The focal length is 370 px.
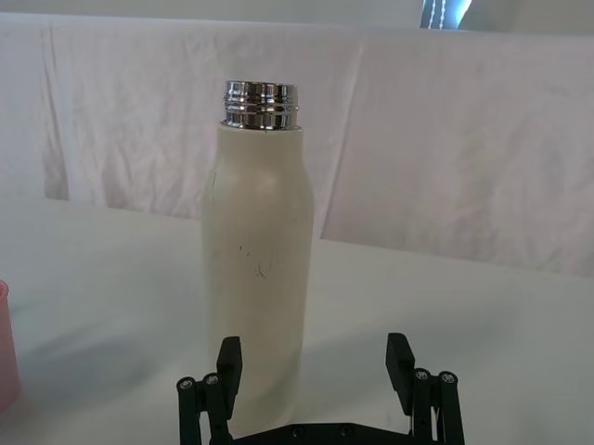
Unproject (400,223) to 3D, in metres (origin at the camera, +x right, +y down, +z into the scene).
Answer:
(0.160, -0.007, 0.587)

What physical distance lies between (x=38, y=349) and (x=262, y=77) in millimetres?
448

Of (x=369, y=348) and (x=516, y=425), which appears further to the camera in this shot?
(x=369, y=348)

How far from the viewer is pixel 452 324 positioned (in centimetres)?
38.1

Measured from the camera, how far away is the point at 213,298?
21.5 cm

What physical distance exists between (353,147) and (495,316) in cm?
30.5

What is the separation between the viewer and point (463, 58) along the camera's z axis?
492 mm

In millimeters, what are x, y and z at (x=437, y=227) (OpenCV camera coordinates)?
(217, -1, 577)

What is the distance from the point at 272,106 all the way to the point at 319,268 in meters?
0.321

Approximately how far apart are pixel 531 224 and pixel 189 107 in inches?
22.36

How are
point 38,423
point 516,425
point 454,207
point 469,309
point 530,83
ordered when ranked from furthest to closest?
point 454,207
point 530,83
point 469,309
point 516,425
point 38,423

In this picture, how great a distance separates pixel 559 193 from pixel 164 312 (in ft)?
1.812

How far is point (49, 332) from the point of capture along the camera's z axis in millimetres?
334

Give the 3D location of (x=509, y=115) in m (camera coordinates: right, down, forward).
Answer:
(0.290, -0.157, 0.504)

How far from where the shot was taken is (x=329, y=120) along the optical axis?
0.556 metres

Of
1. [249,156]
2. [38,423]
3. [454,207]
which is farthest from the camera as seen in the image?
[454,207]

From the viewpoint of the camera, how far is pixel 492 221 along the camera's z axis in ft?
1.822

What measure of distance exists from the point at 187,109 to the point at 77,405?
18.60 inches

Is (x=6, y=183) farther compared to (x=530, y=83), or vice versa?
(x=6, y=183)

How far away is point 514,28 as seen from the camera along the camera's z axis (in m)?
0.667

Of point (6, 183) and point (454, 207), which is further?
point (6, 183)

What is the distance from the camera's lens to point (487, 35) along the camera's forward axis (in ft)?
1.577

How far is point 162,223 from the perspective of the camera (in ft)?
1.936
